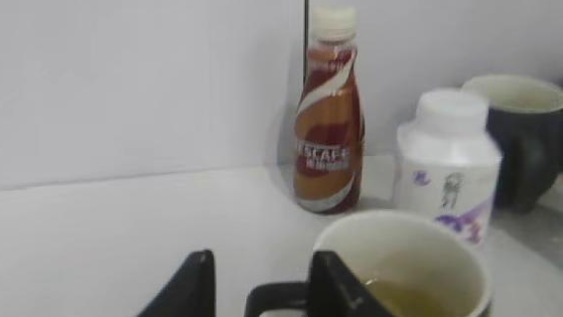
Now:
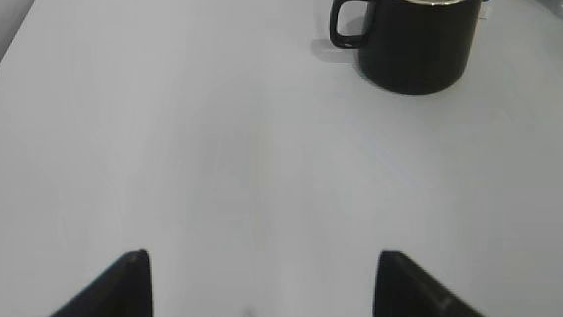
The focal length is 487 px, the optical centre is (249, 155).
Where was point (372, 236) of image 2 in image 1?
out of view
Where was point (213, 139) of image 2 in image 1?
out of view
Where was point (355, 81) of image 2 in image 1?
out of view
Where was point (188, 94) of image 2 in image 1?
out of view
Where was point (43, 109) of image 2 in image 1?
out of view
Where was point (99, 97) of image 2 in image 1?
out of view
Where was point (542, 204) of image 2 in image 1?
out of view
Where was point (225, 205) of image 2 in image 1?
out of view
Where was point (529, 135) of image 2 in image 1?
out of view
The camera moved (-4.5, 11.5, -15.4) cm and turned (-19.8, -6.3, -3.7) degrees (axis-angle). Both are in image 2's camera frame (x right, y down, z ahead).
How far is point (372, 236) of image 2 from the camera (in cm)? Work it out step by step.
Same point in image 1: out of view, so can't triangulate
Estimated depth ≈ 32.1 cm
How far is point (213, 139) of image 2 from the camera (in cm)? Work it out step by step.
Same point in image 1: out of view, so can't triangulate
Estimated depth ≈ 38.8 cm
